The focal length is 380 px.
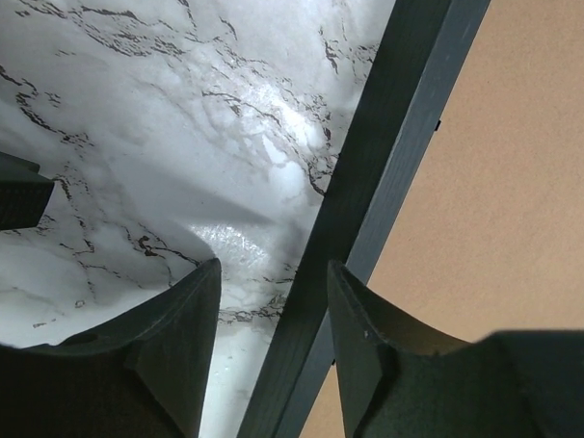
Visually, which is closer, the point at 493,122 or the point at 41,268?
the point at 41,268

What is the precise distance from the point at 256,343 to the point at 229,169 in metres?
0.093

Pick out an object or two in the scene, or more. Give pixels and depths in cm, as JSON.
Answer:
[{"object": "board", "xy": [518, 178], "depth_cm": 22.0}, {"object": "black rail", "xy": [384, 149], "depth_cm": 13.7}]

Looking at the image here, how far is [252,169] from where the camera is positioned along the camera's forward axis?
0.462ft

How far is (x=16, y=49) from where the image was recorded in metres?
0.092

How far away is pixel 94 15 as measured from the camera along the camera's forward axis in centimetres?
9.7

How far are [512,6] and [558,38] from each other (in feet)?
0.138

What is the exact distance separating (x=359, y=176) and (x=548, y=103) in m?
0.138

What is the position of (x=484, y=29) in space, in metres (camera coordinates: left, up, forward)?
(-0.084, 0.083, 0.164)

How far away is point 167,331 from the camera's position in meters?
0.083

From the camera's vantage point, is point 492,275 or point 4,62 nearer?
point 4,62

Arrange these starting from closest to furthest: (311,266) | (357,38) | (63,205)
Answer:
1. (63,205)
2. (357,38)
3. (311,266)

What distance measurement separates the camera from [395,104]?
0.134 meters

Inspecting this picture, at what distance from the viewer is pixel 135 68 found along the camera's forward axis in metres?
0.107

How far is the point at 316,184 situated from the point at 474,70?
0.304ft

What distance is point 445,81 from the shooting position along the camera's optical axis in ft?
0.425

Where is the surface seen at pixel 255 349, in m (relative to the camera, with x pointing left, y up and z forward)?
(0.018, -0.065, 0.187)

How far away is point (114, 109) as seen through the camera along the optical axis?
0.357 ft
